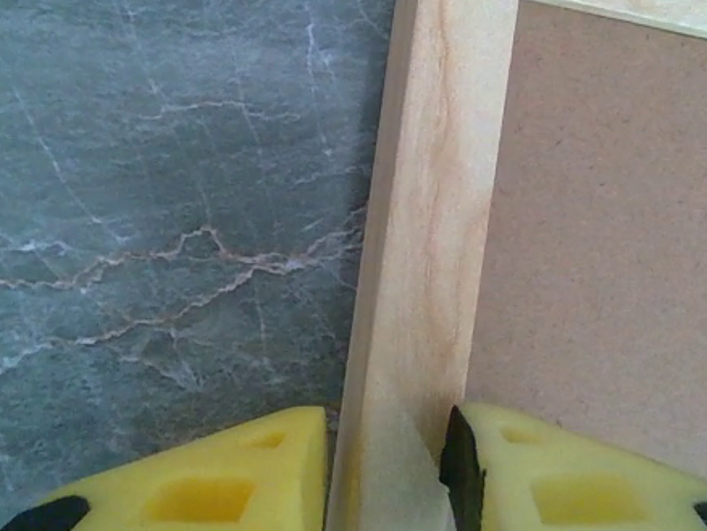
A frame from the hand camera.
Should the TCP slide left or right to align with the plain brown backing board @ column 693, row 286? Right.
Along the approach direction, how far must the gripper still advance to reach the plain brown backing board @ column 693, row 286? 29 millimeters.
